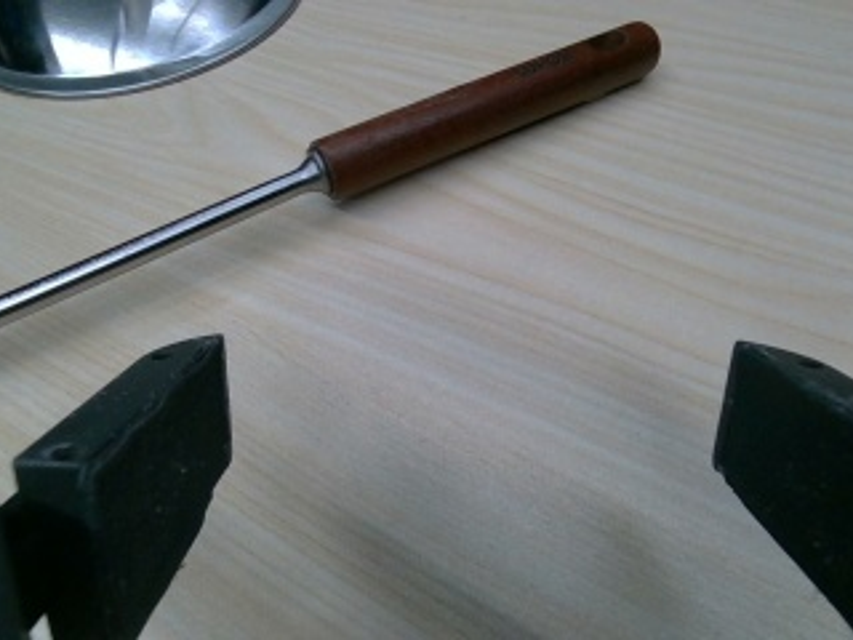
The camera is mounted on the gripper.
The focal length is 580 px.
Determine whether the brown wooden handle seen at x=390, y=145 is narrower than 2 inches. Yes
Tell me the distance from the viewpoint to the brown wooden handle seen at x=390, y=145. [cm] 16.5 centimeters
